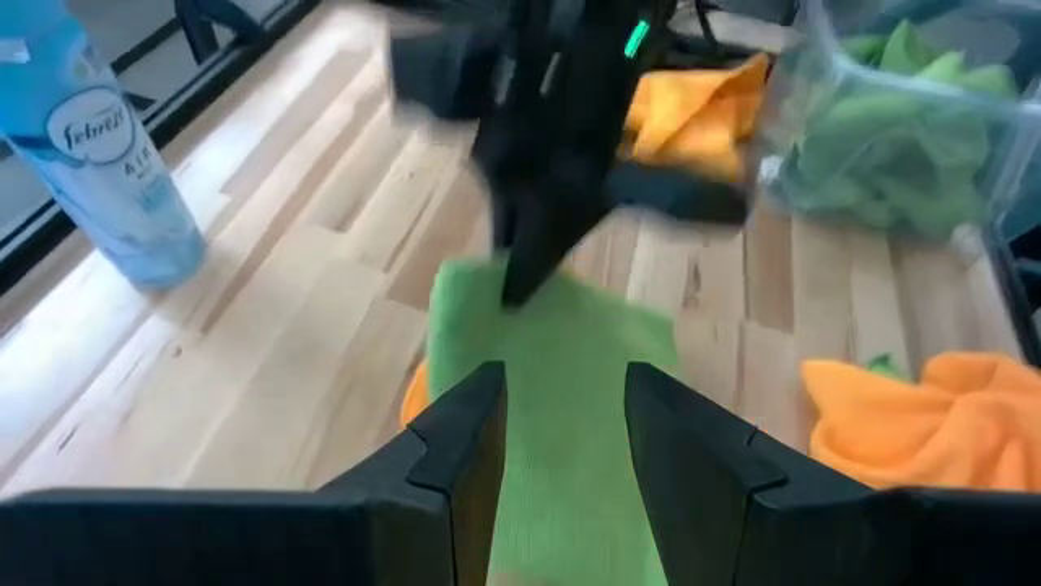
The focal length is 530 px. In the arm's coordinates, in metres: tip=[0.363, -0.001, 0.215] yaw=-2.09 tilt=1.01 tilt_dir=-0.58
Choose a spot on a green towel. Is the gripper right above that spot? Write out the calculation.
Green towel: pixel (573, 528)
Where the gripper would land: (507, 582)
Gap right in the picture ≈ 0.032 m
Gap up in the picture ≈ 0.022 m
Picture right, in the arm's axes = (cos(yaw), sin(yaw)) = (cos(-2.09), sin(-2.09)) = (-0.496, -0.868)
Picture up, in the arm's axes = (-sin(yaw), cos(yaw)) = (0.868, -0.496)
Move = gap right · picture right + gap up · picture up = 0.032 · (-0.496, -0.868) + 0.022 · (0.868, -0.496) = (0.003, -0.039) m
New position = tip + move = (0.363, -0.001) + (0.003, -0.039) = (0.366, -0.040) m
Length of the move = √(0.003² + (-0.039)²) = 0.039 m
Lined up (within 0.02 m)? 0.039 ≥ 0.02, so no
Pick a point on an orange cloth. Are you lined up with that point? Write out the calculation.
Orange cloth: pixel (940, 432)
Where the gripper would land: (507, 582)
Gap right in the picture ≈ 0.232 m
Gap up in the picture ≈ 0.065 m
Picture right, in the arm's axes = (cos(yaw), sin(yaw)) = (cos(-2.09), sin(-2.09)) = (-0.496, -0.868)
Picture up, in the arm's axes = (-sin(yaw), cos(yaw)) = (0.868, -0.496)
Move = gap right · picture right + gap up · picture up = 0.232 · (-0.496, -0.868) + 0.065 · (0.868, -0.496) = (-0.059, -0.234) m
New position = tip + move = (0.363, -0.001) + (-0.059, -0.234) = (0.304, -0.235) m
Length of the move = √((-0.059)² + (-0.234)²) = 0.241 m
Lined up (within 0.02 m)? 0.241 ≥ 0.02, so no
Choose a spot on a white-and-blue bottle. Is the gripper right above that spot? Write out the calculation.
White-and-blue bottle: pixel (70, 124)
Where the gripper would land: (507, 582)
Gap right in the picture ≈ -0.232 m
Gap up in the picture ≈ 0.177 m
Picture right, in the arm's axes = (cos(yaw), sin(yaw)) = (cos(-2.09), sin(-2.09)) = (-0.496, -0.868)
Picture up, in the arm's axes = (-sin(yaw), cos(yaw)) = (0.868, -0.496)
Move = gap right · picture right + gap up · picture up = -0.232 · (-0.496, -0.868) + 0.177 · (0.868, -0.496) = (0.269, 0.114) m
New position = tip + move = (0.363, -0.001) + (0.269, 0.114) = (0.632, 0.113) m
Length of the move = √(0.269² + 0.114²) = 0.292 m
Lined up (within 0.02 m)? 0.292 ≥ 0.02, so no
